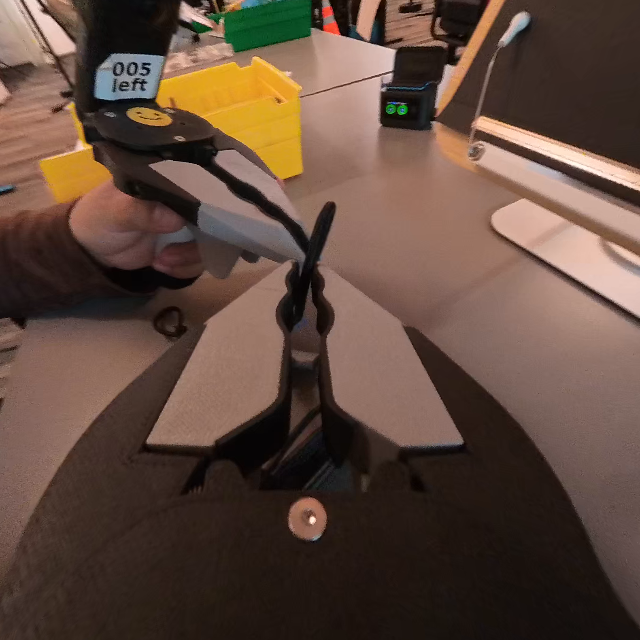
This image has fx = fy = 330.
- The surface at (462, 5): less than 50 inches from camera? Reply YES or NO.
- NO.
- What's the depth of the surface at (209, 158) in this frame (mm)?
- Roughly 201 millimetres from the viewpoint.
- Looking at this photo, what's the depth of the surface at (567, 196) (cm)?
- About 19 centimetres.
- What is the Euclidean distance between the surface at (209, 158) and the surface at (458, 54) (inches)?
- Looks like 153 inches.
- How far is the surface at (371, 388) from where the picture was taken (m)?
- Estimated at 0.08 metres.
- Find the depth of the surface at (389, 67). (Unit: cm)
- Depth: 68 centimetres.
